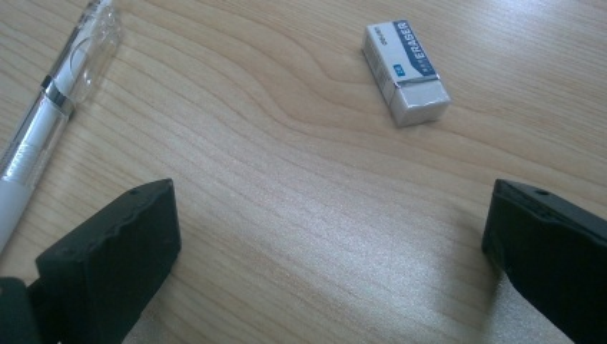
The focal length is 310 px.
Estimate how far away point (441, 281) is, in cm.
9.2
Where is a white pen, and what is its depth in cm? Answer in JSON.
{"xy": [50, 121], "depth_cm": 10.9}
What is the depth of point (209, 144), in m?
0.113
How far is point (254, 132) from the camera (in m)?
0.115
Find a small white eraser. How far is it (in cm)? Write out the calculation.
Location: (407, 72)
Opposite edges: (378, 84), (428, 60)
Apparent span = √((428 - 378)² + (84 - 60)²) = 55 px
Physical span ≈ 2.0 cm
Distance = focal length × physical span / apparent span = 310 × 2.0 / 55 = 11.3 cm
